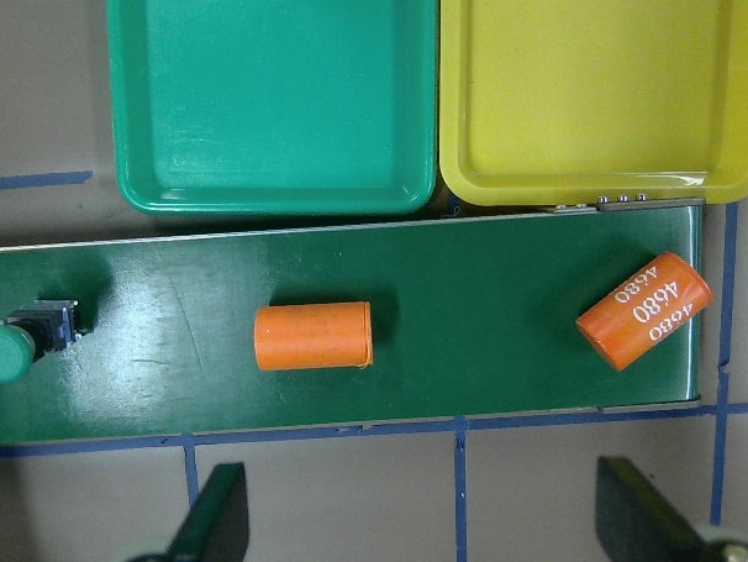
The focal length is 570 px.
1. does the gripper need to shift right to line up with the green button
no
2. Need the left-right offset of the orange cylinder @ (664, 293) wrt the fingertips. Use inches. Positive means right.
8
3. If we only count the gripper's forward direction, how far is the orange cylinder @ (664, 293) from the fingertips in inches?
10
